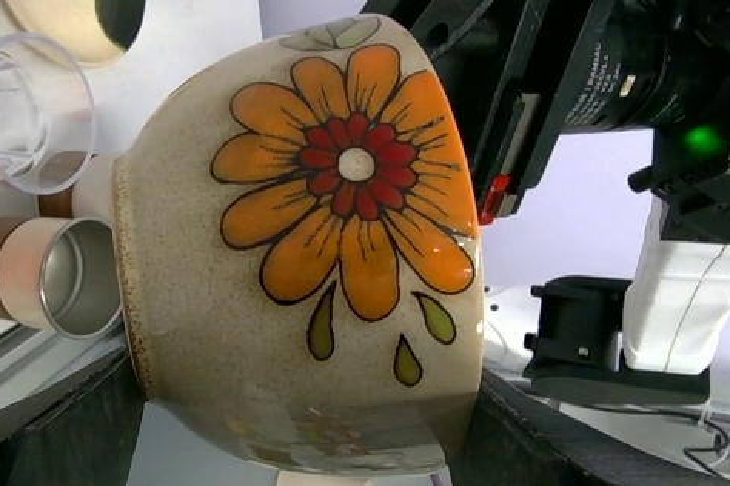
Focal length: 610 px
If the orange flower located at <351, 151> and the cream brown-banded cup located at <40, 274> were slid sideways until both sat on one line of sight from the camera, which would be hidden behind the other, the orange flower located at <351, 151> or the cream brown-banded cup?
The cream brown-banded cup
If the two vertical halves of the frame changed places, would the cream brown-banded cup be found to the left of the centre line?
No
Would sliding the cream brown-banded cup a little leftward in the image bring it nearer to the orange flower located at <351, 151>?
No
Suppose you list the objects from nearest to farthest relative to the camera. Is the cream brown-banded cup listed earlier than the orange flower located at <351, 151>?
No
Taking image rows numbered from the bottom, is the row of the cream brown-banded cup minus the row of the orange flower located at <351, 151> positive or negative?
Negative
